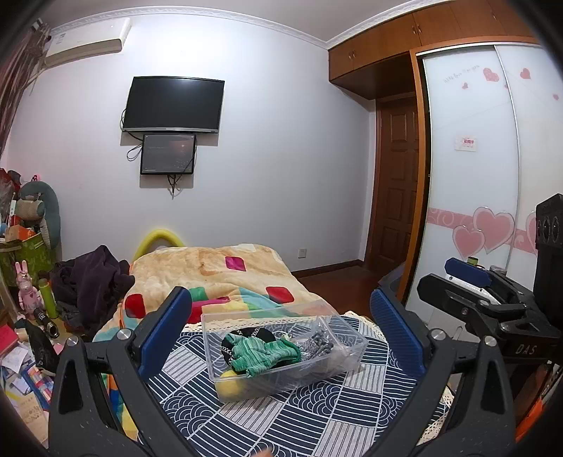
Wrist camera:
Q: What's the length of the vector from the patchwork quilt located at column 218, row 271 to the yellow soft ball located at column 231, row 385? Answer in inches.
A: Approx. 23.6 in
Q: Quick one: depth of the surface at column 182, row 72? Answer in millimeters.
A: Approx. 1219 mm
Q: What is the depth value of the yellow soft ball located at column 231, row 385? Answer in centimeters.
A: Approx. 22.9 cm
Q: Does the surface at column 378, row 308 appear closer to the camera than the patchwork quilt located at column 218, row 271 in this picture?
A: Yes
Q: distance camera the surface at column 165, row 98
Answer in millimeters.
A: Approx. 1169 mm
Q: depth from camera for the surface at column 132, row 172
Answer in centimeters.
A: Approx. 123.8 cm
